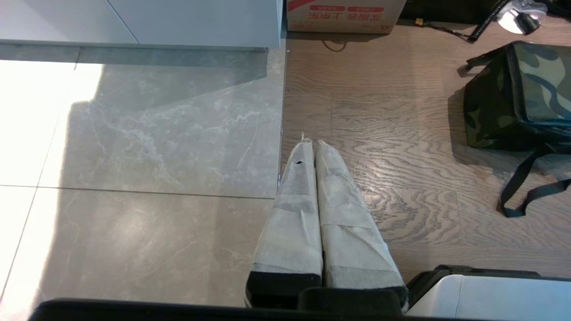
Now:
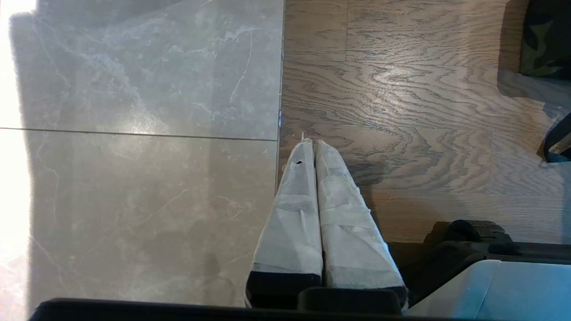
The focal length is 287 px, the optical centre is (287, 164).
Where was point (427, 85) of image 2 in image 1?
[398, 154]
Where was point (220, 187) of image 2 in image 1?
[224, 239]
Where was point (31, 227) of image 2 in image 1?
[42, 279]
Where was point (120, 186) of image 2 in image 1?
[134, 238]
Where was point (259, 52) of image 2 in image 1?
[263, 130]
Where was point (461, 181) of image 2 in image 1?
[436, 234]
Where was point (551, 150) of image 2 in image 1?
[507, 206]
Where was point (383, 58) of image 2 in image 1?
[361, 134]
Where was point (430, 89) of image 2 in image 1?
[400, 158]
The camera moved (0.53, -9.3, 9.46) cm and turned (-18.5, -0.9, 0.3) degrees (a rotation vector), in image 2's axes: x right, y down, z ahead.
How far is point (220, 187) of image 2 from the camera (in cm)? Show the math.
Same point in image 1: (224, 239)
Lens distortion: small
Without the rotation = (224, 239) rotated by (18.5, 0.9, -0.3) degrees = (231, 145)
Shift in y = 145 - 187 = -42 px
Pixels from centre = 145 - 164 = -19 px
Depth = (focal length × move down - pixels from centre × move ahead) / shift = (287 × (-9.3) - (-19) × 9.46) / (-42) = (-2669.1 - (-179.74)) / (-42) = -2489.36 / (-42) = 59.3 cm
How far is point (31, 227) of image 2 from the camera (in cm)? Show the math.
Same point in image 1: (42, 279)
Lens distortion: small
Without the rotation = (42, 279) rotated by (18.5, 0.9, -0.3) degrees = (67, 181)
Shift in y = 181 - 227 = -46 px
Pixels from centre = 181 - 164 = 17 px
Depth = (focal length × move down - pixels from centre × move ahead) / shift = (287 × (-9.3) - 17 × 9.46) / (-46) = (-2669.1 - 160.82) / (-46) = -2829.92 / (-46) = 61.5 cm
